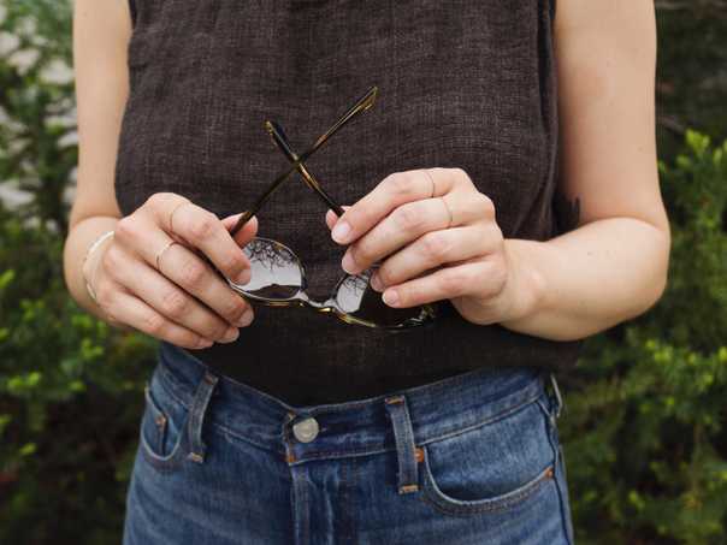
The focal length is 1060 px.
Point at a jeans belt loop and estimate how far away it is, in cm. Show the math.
Location: (403, 444)
Edge pixels: (397, 395), (411, 491)
Apparent size = √((411 - 397)² + (491 - 395)²) = 97 px
Real size ≈ 6.0 cm
Depth = focal length · real size / apparent size = 1060 · 6.0 / 97 = 65.6 cm
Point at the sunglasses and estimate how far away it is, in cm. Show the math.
Location: (288, 266)
Edge pixels: (266, 122), (346, 321)
Apparent size = √((346 - 266)² + (321 - 122)²) = 214 px
Real size ≈ 12.5 cm
Depth = focal length · real size / apparent size = 1060 · 12.5 / 214 = 61.9 cm
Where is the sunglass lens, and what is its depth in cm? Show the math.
Location: (370, 302)
Edge pixels: (337, 286), (415, 318)
Apparent size = √((415 - 337)² + (318 - 286)²) = 84 px
Real size ≈ 4.9 cm
Depth = focal length · real size / apparent size = 1060 · 4.9 / 84 = 61.8 cm
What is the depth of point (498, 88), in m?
0.64
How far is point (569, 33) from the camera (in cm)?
66.7
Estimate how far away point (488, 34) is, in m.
0.65
